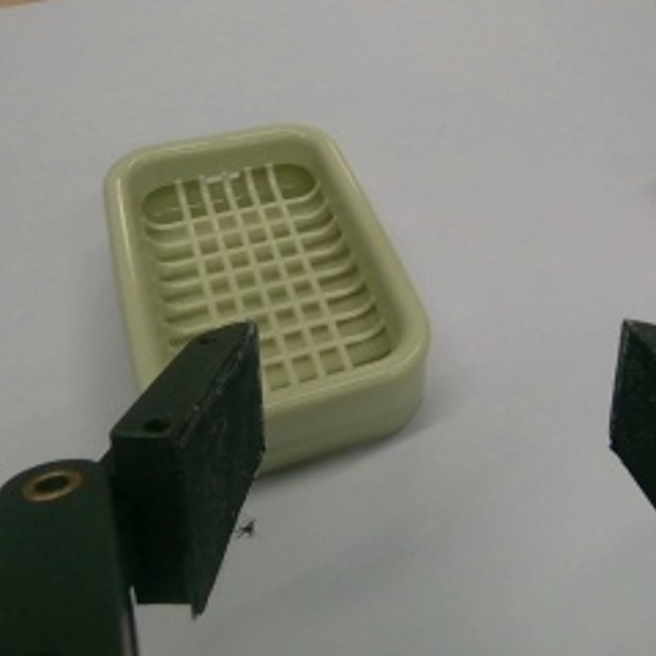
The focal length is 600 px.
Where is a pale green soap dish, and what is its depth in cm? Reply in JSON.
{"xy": [250, 239], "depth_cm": 22.0}
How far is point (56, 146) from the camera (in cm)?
26.4
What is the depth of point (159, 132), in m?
0.27
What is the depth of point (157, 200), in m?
0.22
